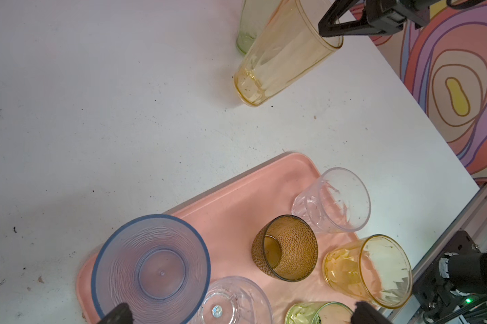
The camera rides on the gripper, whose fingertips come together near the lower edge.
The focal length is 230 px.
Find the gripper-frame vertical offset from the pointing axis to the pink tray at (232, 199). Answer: down: 86 mm
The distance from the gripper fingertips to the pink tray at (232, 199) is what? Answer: 263 mm
